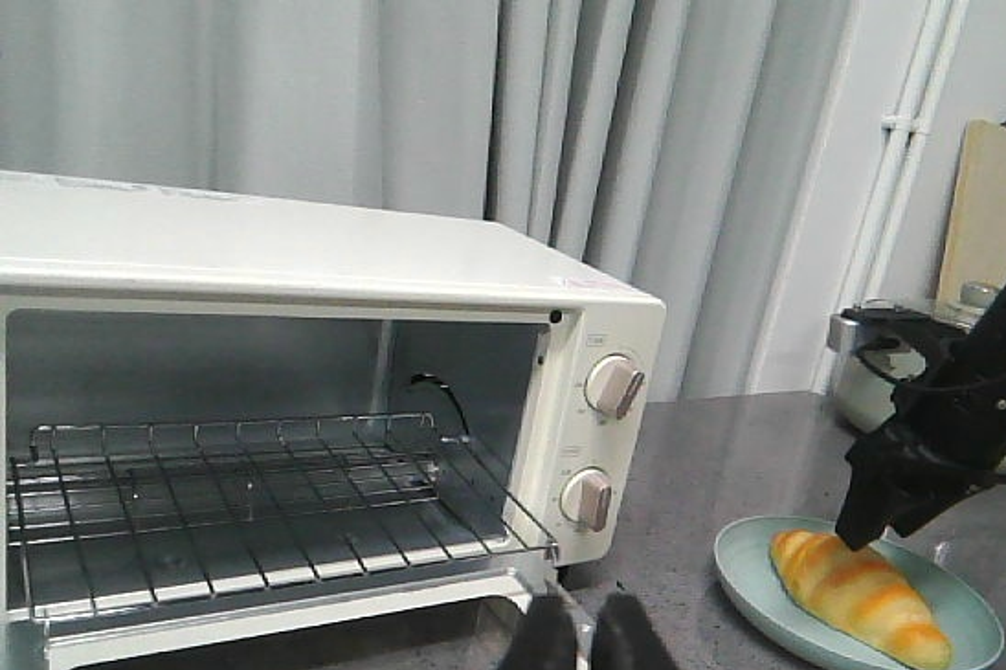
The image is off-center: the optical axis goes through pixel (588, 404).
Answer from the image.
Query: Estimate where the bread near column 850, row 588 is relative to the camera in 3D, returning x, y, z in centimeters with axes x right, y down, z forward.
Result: (17.7, 12.5, 61.4)
